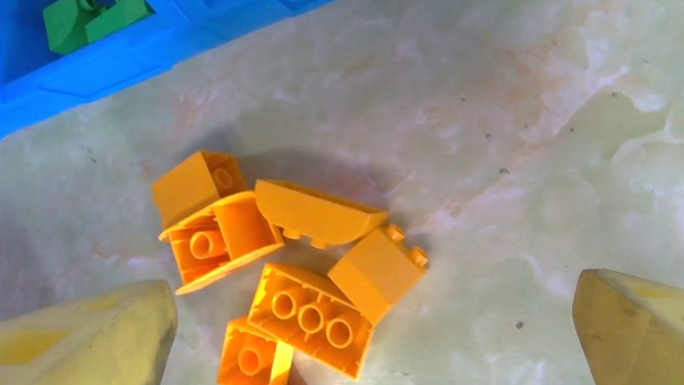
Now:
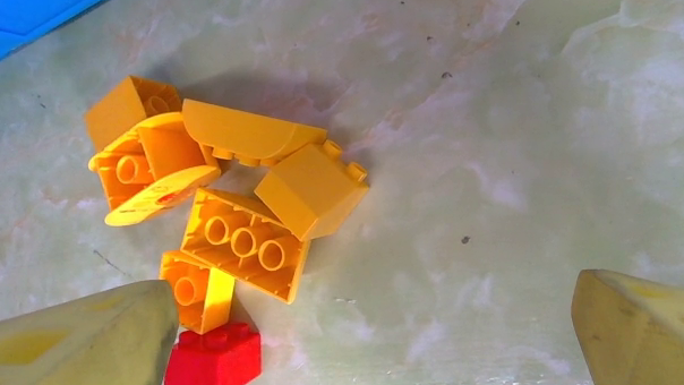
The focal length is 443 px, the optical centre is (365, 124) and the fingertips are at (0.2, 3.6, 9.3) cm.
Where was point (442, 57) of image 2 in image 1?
[500, 154]
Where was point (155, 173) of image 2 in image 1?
[231, 252]
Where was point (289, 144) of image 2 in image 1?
[362, 232]
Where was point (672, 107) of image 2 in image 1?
out of view
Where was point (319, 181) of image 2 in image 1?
[389, 268]
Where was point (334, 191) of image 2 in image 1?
[404, 279]
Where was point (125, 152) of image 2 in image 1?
[198, 227]
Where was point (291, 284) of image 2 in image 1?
[359, 363]
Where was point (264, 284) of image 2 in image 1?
[330, 360]
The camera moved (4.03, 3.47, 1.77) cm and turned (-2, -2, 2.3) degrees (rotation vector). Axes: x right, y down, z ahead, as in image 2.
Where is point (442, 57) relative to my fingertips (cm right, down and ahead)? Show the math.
In image 1: (500, 154)
Lens distortion: small
Corrected for the turn = (500, 154) rotated by (2, 2, -2.3) degrees = (518, 133)
Parallax in x = 518 - 442 = 76 px
Pixels from centre = 518 - 365 = 153 px
Depth = (focal length · move right - pixels from centre · move ahead) / parallax = (443 · 4.03 - 153 · 1.77) / 76 = (1785.29 - 270.81) / 76 = 1514.48 / 76 = 19.9 cm
Right of the camera = (x - centre x) · depth / focal length = (442 - 365) · 19.9 / 443 = 3.5 cm
Down from the camera = (y - centre y) · depth / focal length = (57 - 124) · 19.9 / 443 = -3.0 cm
Offset = (right, down, depth) - fingertips = (3.5, -3.0, 19.9) - (0.2, 3.6, 9.3) = (3.3, -6.6, 10.6) cm
Would the fingertips close on that exact spot? no
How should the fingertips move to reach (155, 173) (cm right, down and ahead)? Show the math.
In image 1: (231, 252)
Lens distortion: small
Corrected for the turn = (231, 252) rotated by (2, 2, -2.3) degrees = (254, 239)
Parallax in x = 254 - 155 = 99 px
Pixels from centre = 254 - 365 = -111 px
Depth = (focal length · move right - pixels from centre · move ahead) / parallax = (443 · 4.03 - (-111) · 1.77) / 99 = (1785.29 - (-196.47)) / 99 = 1981.76 / 99 = 20.0 cm
Right of the camera = (x - centre x) · depth / focal length = (155 - 365) · 20.0 / 443 = -9.5 cm
Down from the camera = (y - centre y) · depth / focal length = (173 - 124) · 20.0 / 443 = 2.2 cm
Offset = (right, down, depth) - fingertips = (-9.5, 2.2, 20.0) - (0.2, 3.6, 9.3) = (-9.7, -1.4, 10.7) cm
Would the fingertips close on that exact spot? no
